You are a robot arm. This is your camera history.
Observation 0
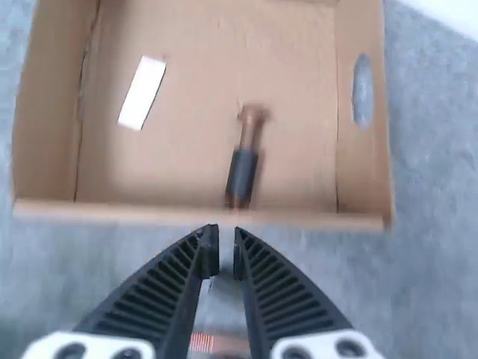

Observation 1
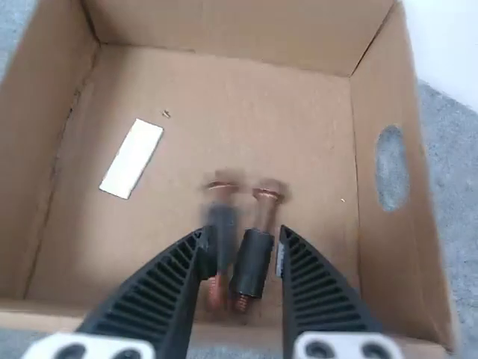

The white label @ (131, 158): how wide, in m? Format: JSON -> {"value_m": 0.021}
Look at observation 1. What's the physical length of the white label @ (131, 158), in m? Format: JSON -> {"value_m": 0.052}
